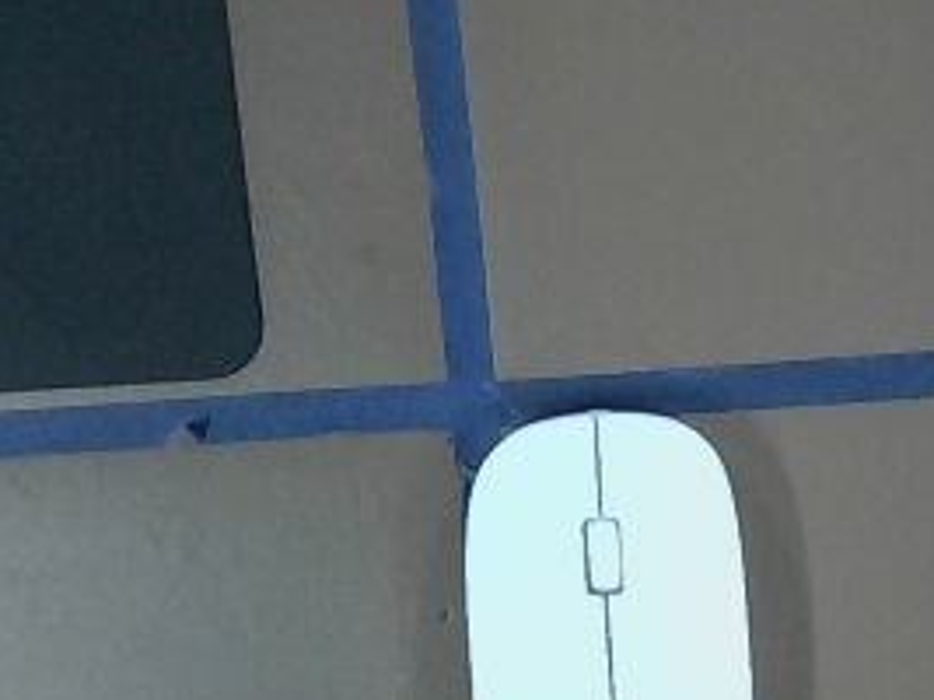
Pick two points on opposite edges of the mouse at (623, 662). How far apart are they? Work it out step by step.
Physical span ≈ 5.9 cm
Edges: (474, 673), (750, 653)
Apparent span = sqrt((750 - 474)^2 + (673 - 653)^2) = 277 px
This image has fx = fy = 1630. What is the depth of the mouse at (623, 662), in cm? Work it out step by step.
Distance from the camera = focal length * physical span / apparent span = 1630 * 5.9 / 277 = 34.7 cm
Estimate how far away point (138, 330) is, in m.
0.335
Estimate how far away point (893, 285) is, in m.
0.338
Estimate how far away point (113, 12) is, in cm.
31.7
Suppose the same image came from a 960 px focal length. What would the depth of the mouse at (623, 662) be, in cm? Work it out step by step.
Distance from the camera = focal length * physical span / apparent span = 960 * 5.9 / 277 = 20.4 cm
